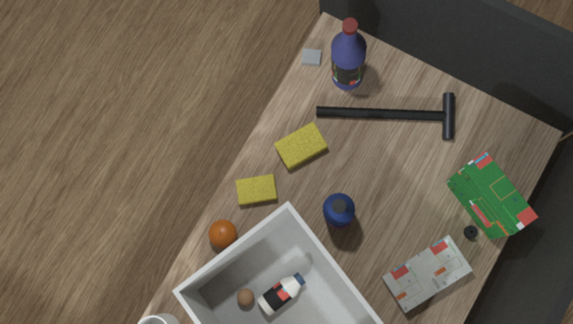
<question>Let me check the distance from the sponge @ (301, 146) to the bottle @ (280, 293). [meters] Answer in JSON.</question>
<answer>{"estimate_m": 0.34}</answer>
<question>Work out how far the box @ (426, 273) is from the camera's viewpoint. [meters] Answer in JSON.</question>
<answer>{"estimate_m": 1.33}</answer>
<question>depth of the bottle @ (280, 293)
[meters] Answer in JSON.</question>
<answer>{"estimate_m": 1.33}</answer>
<question>Less than 3.5 m between the lens and the spot at pixel (231, 152)? Answer in JSON.</question>
<answer>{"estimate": true}</answer>
<question>What's the camera's distance to the sponge @ (301, 146)? [meters] Answer in JSON.</question>
<answer>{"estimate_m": 1.41}</answer>
<question>Camera distance of the spot at pixel (394, 45)? [meters] Answer in JSON.</question>
<answer>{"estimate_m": 1.46}</answer>
<question>Looking at this photo, what's the depth of the spot at pixel (298, 144)? [meters] Answer in JSON.</question>
<answer>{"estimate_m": 1.41}</answer>
